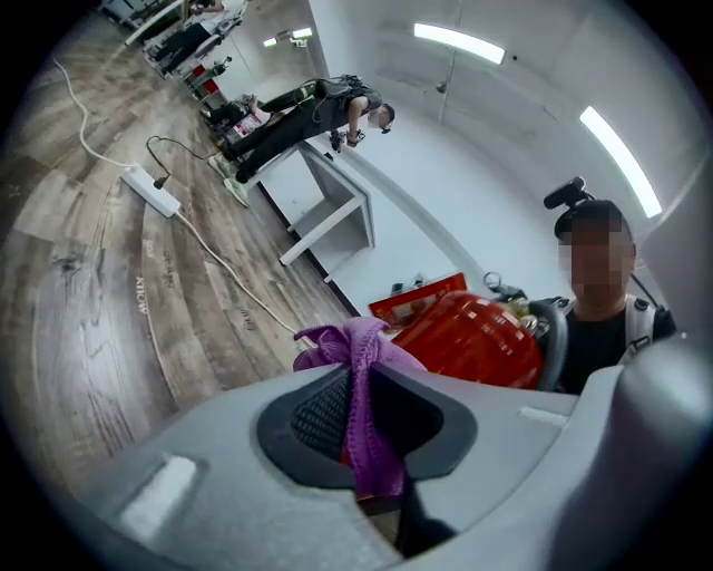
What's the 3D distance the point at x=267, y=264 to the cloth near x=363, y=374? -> Around 0.901 metres, point to point.
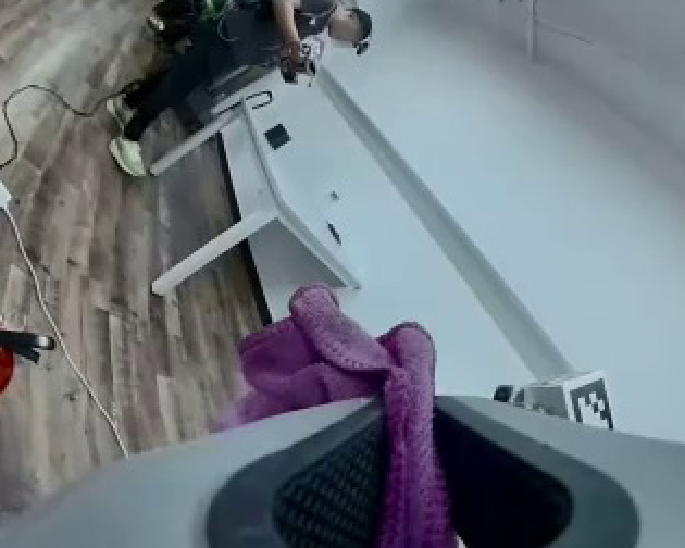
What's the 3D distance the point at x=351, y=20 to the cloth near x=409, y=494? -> Around 2.001 metres, point to point.
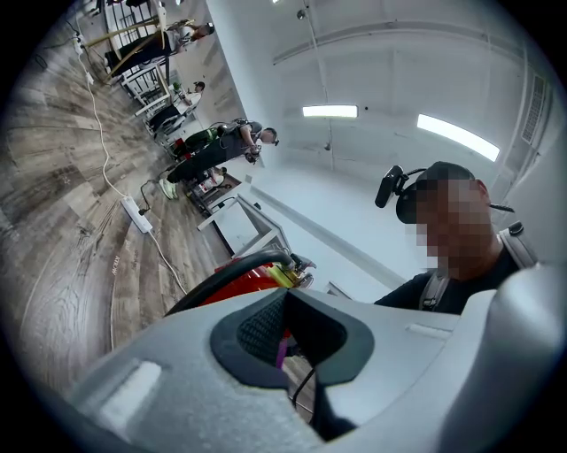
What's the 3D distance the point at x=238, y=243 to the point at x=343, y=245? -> Around 1.904 metres, point to point.
